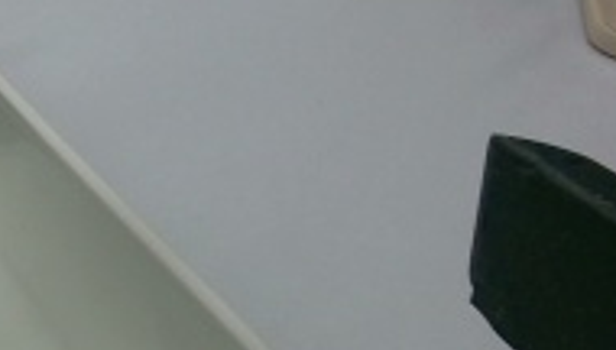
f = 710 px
Looking through the camera, the spot at pixel (452, 254) is about 26 centimeters away.
The nearer to the camera, of the spot at pixel (176, 264) and the spot at pixel (351, 166), is the spot at pixel (176, 264).
The spot at pixel (588, 17) sits 37 centimeters from the camera.
Of the spot at pixel (419, 192) and the spot at pixel (179, 14), the one nearer the lens is the spot at pixel (419, 192).
Looking through the camera, the spot at pixel (546, 202) is about 9 centimeters away.
Going straight from the spot at pixel (452, 254) to the spot at pixel (588, 17) covers 18 centimeters.
The real-world distance between the spot at pixel (351, 166) and the spot at pixel (419, 192) is approximately 3 centimeters.
